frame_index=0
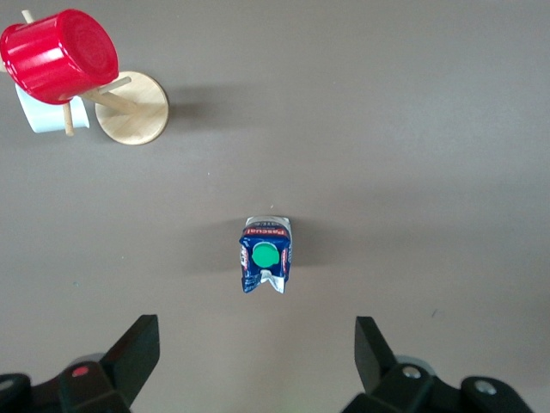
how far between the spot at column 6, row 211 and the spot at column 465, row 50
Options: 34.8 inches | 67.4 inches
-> 34.8 inches
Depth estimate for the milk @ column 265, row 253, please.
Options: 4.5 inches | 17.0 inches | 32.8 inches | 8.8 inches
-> 17.0 inches
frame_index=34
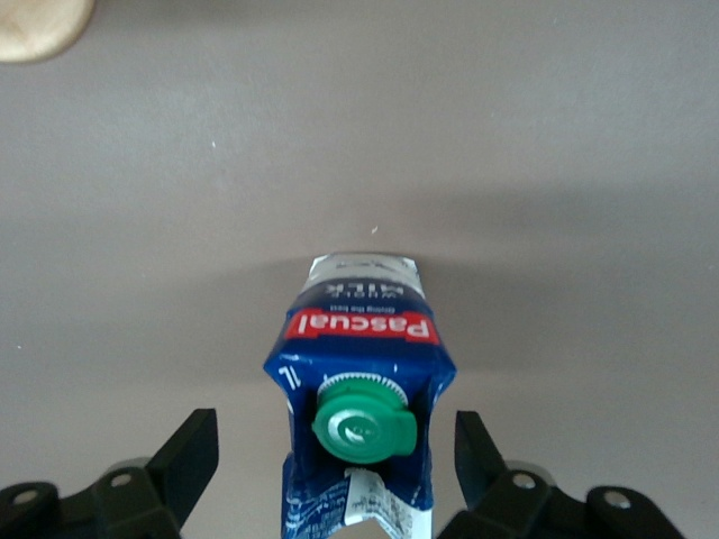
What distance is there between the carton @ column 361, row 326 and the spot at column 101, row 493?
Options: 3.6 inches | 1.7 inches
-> 3.6 inches
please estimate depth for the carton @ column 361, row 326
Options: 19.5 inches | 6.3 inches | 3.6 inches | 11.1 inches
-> 6.3 inches
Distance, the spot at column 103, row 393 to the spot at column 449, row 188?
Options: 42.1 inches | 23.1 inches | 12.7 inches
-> 12.7 inches
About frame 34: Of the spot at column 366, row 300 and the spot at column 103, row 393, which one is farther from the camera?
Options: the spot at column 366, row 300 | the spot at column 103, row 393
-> the spot at column 103, row 393
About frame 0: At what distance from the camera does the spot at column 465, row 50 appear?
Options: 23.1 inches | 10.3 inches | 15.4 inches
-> 23.1 inches
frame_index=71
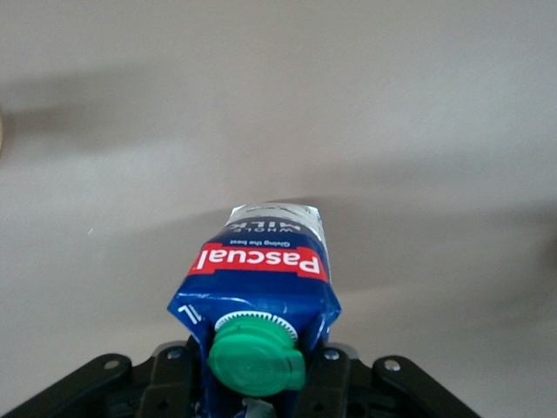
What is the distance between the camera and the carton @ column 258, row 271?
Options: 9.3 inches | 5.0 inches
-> 5.0 inches
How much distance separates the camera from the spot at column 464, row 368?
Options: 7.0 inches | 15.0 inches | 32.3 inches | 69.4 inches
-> 15.0 inches
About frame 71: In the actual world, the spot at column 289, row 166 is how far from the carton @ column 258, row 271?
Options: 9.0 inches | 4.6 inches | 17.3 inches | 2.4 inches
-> 9.0 inches
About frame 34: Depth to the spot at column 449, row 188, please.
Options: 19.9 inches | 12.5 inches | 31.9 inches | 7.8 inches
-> 12.5 inches
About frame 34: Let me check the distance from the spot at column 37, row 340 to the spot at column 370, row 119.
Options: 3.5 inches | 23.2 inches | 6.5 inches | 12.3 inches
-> 12.3 inches
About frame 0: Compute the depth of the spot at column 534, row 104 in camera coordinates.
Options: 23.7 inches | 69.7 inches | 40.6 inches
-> 23.7 inches
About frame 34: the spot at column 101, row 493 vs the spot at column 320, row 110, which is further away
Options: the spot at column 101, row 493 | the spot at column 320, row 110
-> the spot at column 320, row 110
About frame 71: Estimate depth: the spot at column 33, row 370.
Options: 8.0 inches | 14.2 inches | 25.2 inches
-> 14.2 inches
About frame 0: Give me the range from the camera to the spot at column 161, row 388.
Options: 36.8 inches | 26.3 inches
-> 26.3 inches
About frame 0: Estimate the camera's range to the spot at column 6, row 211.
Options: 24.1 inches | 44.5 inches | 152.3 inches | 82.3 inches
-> 24.1 inches
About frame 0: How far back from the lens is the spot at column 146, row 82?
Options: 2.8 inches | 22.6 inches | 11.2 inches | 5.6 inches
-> 22.6 inches
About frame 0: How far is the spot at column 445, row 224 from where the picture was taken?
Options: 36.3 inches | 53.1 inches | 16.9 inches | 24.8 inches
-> 24.8 inches
